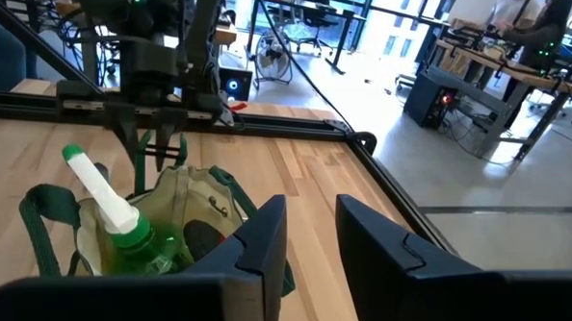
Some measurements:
<question>Compared with the jaws, is the gardening bag at column 195, row 193 on the left or the right?
(A) left (B) right</question>
<answer>A</answer>
<question>What's the camera's distance to the gardening bag at column 195, row 193?
(A) 0.15 m (B) 0.29 m (C) 0.08 m</question>
<answer>B</answer>
